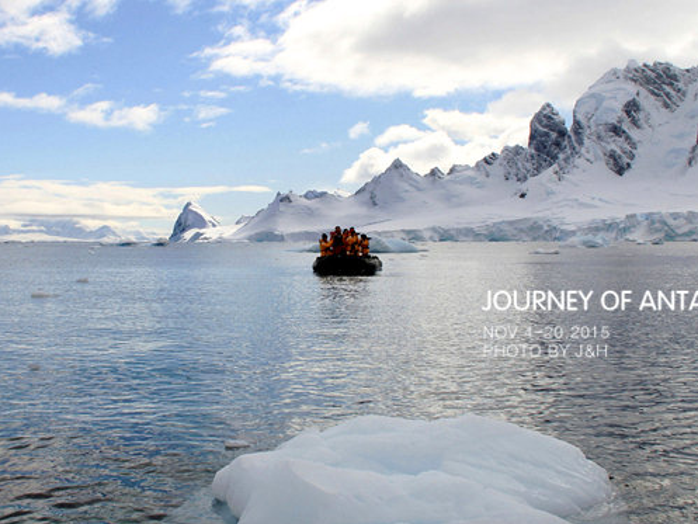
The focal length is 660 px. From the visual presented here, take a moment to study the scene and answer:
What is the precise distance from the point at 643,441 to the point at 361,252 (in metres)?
54.1

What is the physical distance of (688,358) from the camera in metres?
20.4

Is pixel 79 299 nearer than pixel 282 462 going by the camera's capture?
No

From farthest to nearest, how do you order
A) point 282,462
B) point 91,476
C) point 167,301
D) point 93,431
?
point 167,301 > point 93,431 > point 91,476 > point 282,462

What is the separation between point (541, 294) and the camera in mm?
42694

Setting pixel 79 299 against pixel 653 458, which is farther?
pixel 79 299

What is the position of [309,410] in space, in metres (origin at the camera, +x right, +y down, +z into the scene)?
(-0.84, 3.08, 13.72)

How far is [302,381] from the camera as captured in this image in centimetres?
1671

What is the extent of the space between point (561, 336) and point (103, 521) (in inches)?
786

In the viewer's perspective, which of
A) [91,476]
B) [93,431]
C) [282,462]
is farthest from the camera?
[93,431]

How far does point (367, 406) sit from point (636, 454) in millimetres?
5122

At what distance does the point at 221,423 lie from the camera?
1249 centimetres

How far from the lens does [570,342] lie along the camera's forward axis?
77.2 feet

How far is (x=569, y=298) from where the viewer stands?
39.7 meters

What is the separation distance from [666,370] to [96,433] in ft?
48.3

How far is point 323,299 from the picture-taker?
39.5 metres

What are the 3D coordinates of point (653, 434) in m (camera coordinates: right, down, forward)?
(5.32, 3.05, 12.39)

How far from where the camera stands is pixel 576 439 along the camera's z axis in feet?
39.7

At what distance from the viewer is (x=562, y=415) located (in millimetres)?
13781

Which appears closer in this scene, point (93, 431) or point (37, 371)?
point (93, 431)

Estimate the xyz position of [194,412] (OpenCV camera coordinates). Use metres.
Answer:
(-3.15, 3.06, 13.24)

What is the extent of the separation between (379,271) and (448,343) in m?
45.5

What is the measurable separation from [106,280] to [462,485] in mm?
54824
